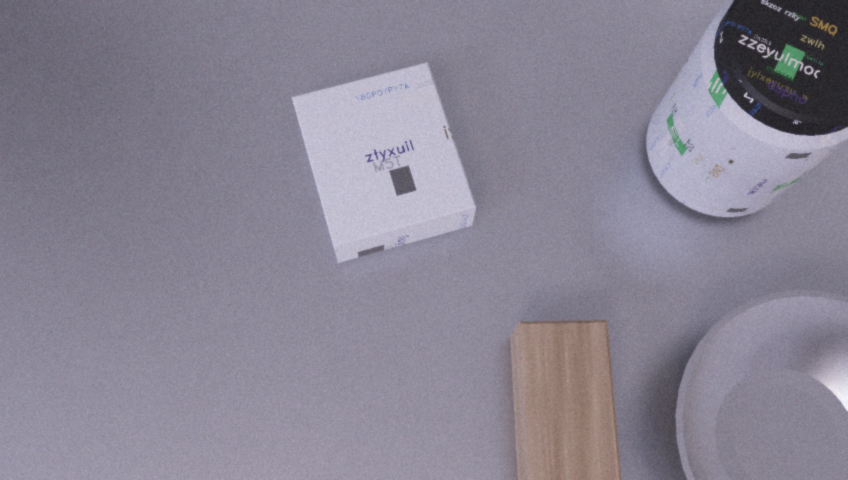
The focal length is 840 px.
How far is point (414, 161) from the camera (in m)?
0.408
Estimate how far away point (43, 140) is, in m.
0.439
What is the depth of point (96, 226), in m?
0.426
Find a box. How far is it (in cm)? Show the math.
Position in the image: (384, 161)
Edge pixels: (363, 79), (408, 242)
Apparent span = √((408 - 363)² + (242 - 79)²) = 169 px
Physical span ≈ 8.4 cm
Depth = focal length · physical span / apparent span = 840 · 8.4 / 169 = 41.8 cm
